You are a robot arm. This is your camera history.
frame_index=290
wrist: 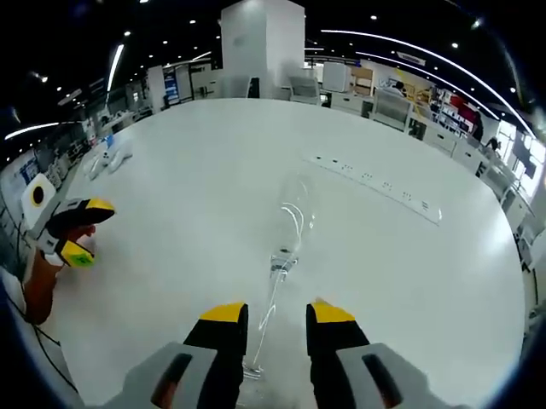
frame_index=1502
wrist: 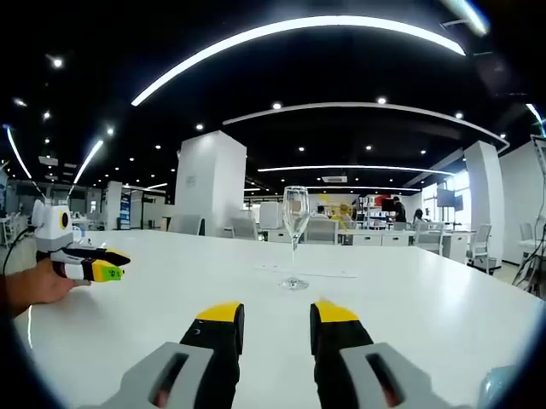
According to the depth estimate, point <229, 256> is 66.6 cm from the camera.
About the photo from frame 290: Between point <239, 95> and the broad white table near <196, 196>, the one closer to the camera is the broad white table near <196, 196>.
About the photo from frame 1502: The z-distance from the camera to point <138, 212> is 594.5 cm.
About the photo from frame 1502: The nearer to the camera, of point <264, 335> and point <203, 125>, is point <264, 335>.
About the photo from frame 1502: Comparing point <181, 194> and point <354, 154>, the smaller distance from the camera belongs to point <181, 194>.
